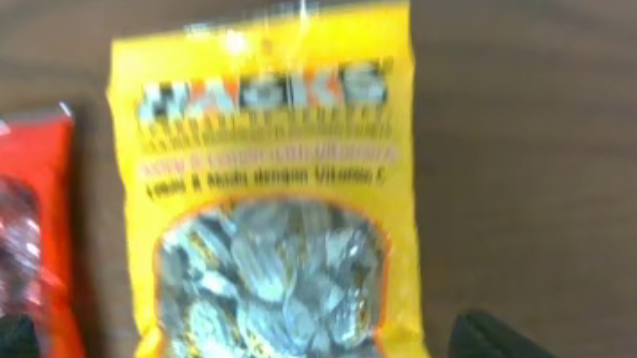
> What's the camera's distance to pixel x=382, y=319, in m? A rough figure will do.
0.19 m
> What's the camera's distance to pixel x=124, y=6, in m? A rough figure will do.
0.23 m
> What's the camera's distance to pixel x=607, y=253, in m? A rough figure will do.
0.23 m
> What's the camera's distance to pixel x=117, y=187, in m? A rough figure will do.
0.21 m
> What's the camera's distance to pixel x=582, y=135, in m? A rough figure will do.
0.24 m
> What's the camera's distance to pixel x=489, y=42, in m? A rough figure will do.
0.24 m
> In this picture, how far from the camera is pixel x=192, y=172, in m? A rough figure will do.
0.19 m
